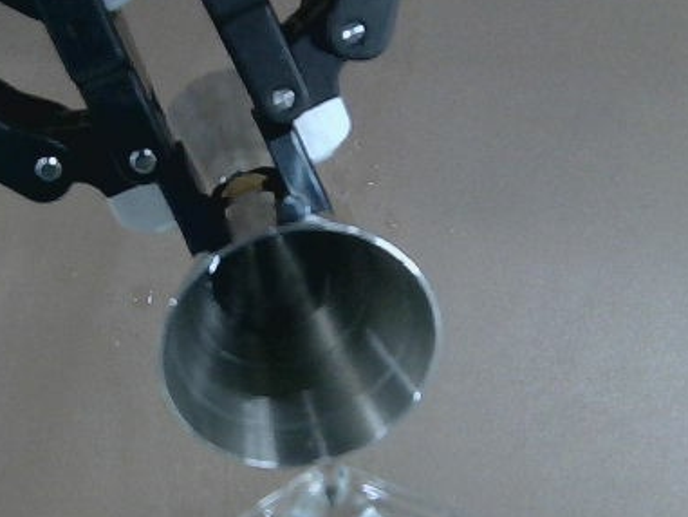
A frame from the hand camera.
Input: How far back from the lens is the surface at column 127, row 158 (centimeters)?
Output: 17.0 centimeters
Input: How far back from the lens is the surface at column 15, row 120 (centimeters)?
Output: 16.4 centimeters
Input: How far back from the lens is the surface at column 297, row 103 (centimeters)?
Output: 17.4 centimeters
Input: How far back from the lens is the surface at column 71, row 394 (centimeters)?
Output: 36.3 centimeters
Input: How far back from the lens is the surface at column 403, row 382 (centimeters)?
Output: 15.2 centimeters
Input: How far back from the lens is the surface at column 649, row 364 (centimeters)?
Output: 43.1 centimeters
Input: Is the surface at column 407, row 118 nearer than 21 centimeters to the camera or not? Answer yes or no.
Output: No
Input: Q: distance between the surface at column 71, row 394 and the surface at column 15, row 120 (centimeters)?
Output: 22.5 centimeters
